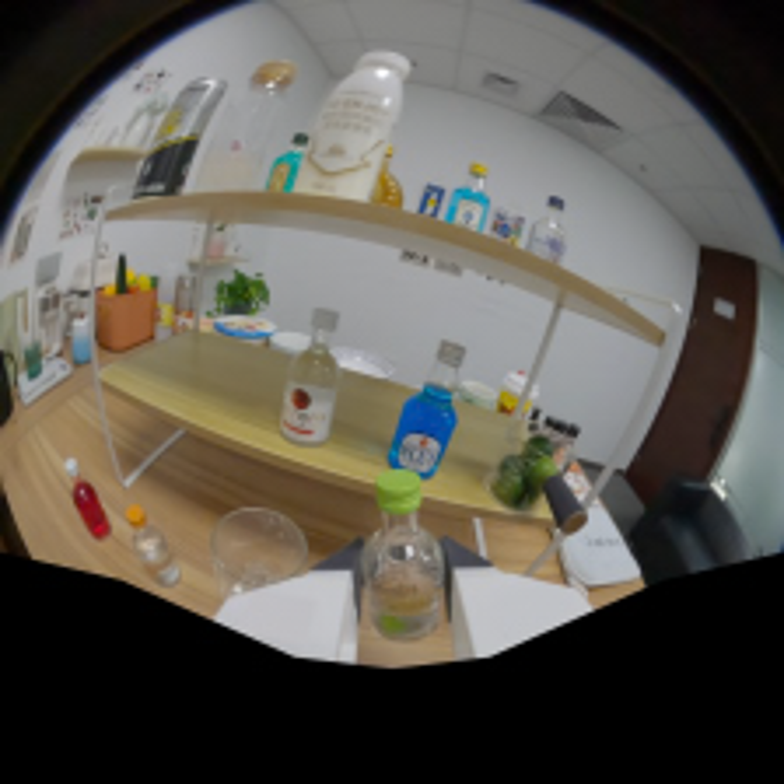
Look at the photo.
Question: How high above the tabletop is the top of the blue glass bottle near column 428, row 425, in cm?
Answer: 25.3 centimetres

